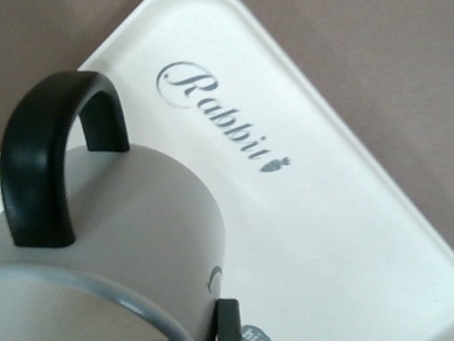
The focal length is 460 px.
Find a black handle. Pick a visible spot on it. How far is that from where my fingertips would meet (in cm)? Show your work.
Where the fingertips would meet: pixel (211, 340), depth ≈ 16.4 cm
Black handle: pixel (38, 131), depth ≈ 10.7 cm
Ahead = object depth − fingertip depth = 10.7 − 16.4 = -5.7 cm
Right of the fingertips ≈ -3.8 cm
Down from the fingertips ≈ -7.1 cm
Total distance = √(ahead² + right² + down²) = √((-5.7)² + (-3.8)² + (-7.1)²) = 9.9 cm
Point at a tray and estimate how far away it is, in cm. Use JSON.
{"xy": [338, 270], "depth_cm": 29.6}
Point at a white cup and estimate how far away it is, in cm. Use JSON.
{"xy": [131, 281], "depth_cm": 11.3}
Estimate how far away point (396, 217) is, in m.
0.282
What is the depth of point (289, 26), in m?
0.233
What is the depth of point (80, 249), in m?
0.115
